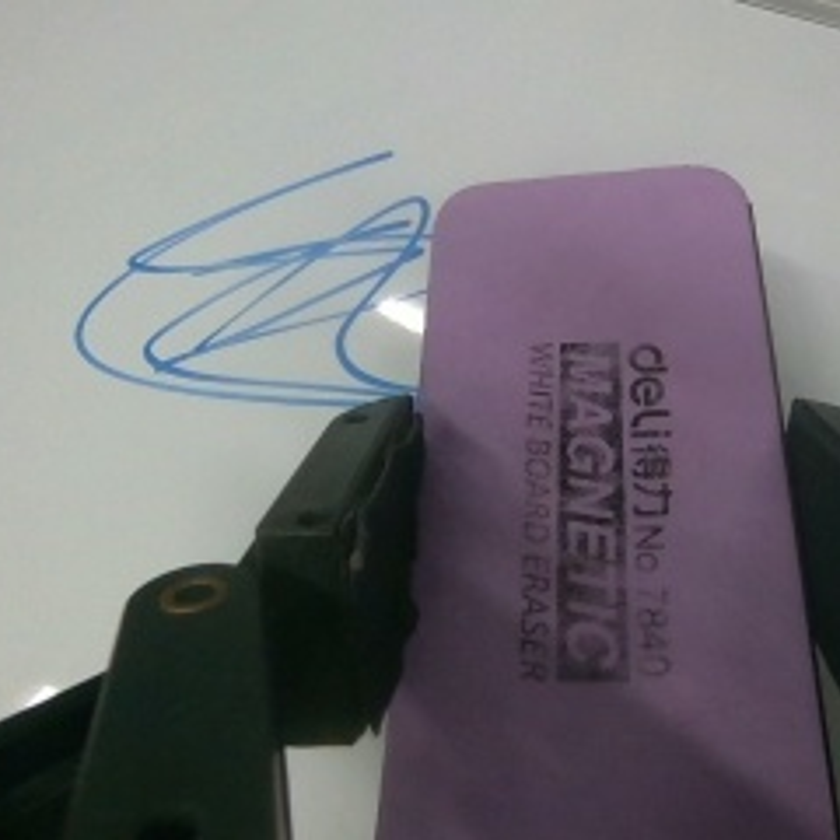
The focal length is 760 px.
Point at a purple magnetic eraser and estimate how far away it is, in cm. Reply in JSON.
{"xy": [603, 708], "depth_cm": 7.8}
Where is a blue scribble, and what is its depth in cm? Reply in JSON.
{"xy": [222, 313], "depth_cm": 15.8}
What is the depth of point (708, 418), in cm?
8.9
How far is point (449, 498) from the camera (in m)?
0.090
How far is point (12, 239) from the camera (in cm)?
17.7
